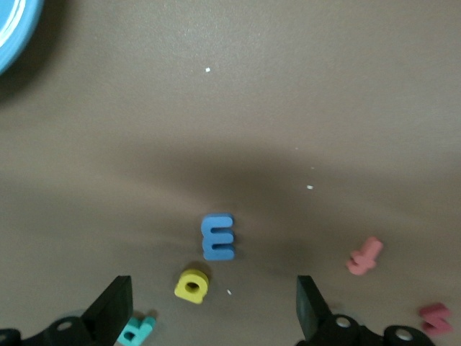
[request] From the wrist cam's point of view, where is the blue plate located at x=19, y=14 relative to the gripper's aim, horizontally and vertically? (in centimetres)
[reply] left: 10.7 centimeters and up: 15.1 centimeters
[request] distance camera the blue plate
(in centimetres)
[reply] 15.3 centimeters
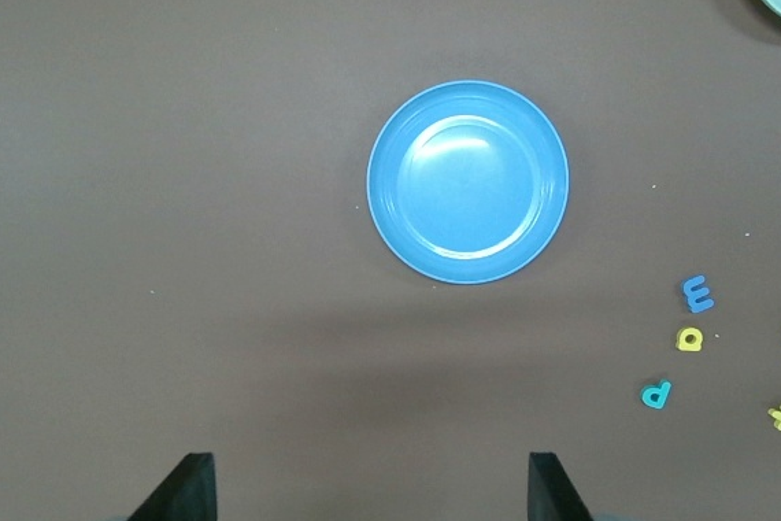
[request] From the wrist cam's point of view, where is the blue plate located at x=467, y=176 relative to the gripper's aim, horizontally and vertically? (in centimetres)
[reply] right: 7.1 centimeters and up: 11.7 centimeters
[request] distance camera the blue plate located at x=467, y=176
(in centimetres)
[reply] 53.6 centimeters
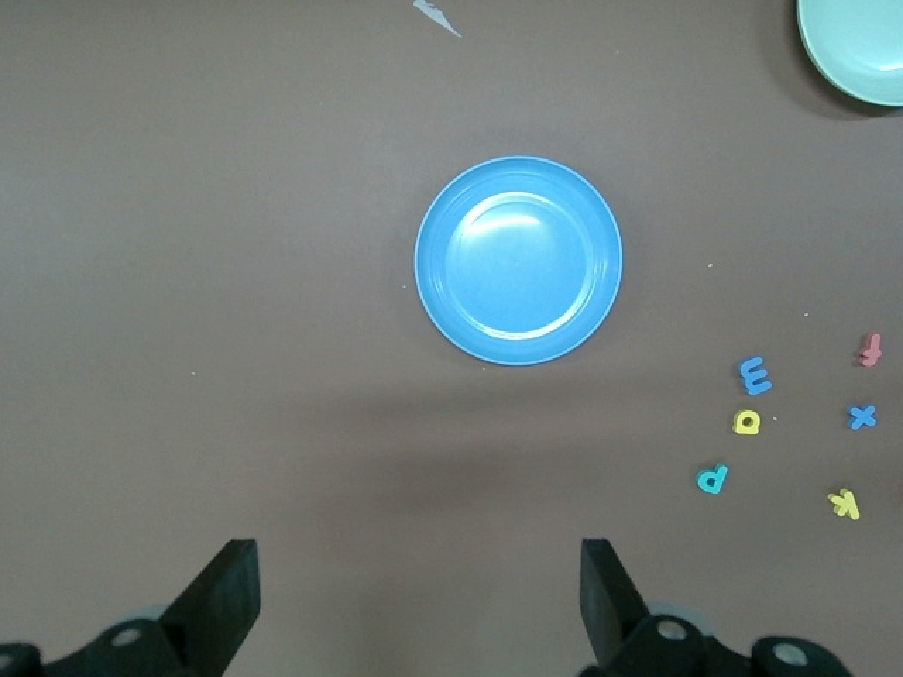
[request] From the wrist cam's point of view, where is the blue plate located at x=518, y=254 relative to the gripper's aim, horizontally and vertically? (in centimetres)
[reply] right: 7.1 centimeters and up: 11.7 centimeters
[request] distance camera the blue plate located at x=518, y=254
(in centimetres)
[reply] 53.6 centimeters
